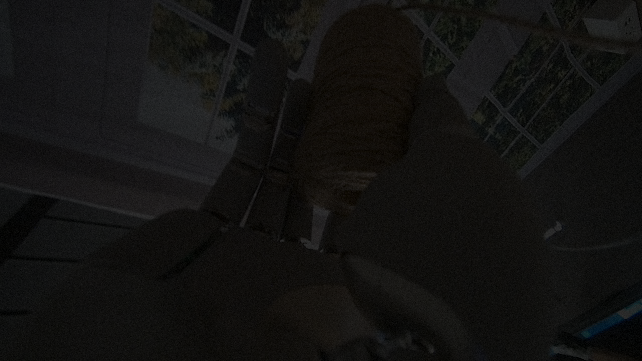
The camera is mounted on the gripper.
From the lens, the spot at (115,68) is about 0.37 m away.
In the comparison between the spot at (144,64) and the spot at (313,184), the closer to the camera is the spot at (313,184).
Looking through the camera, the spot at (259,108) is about 0.10 m away.
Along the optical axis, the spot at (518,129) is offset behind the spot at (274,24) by 0.34 m.
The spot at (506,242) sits 0.05 m from the camera.
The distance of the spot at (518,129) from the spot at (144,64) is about 1.00 m.
